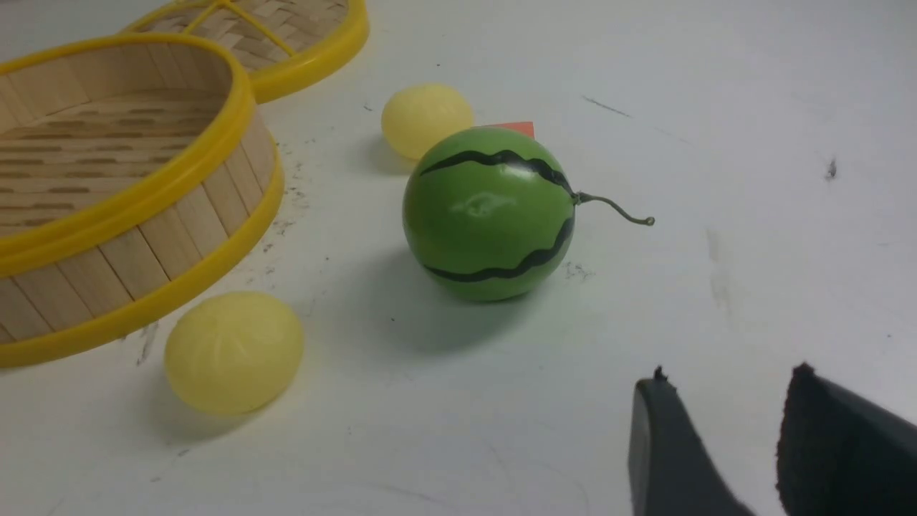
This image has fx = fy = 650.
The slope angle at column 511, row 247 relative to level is 79°.
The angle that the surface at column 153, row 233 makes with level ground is 85°.
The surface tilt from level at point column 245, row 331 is 25°.
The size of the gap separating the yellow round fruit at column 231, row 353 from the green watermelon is 5.5cm.
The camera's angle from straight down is 48°.
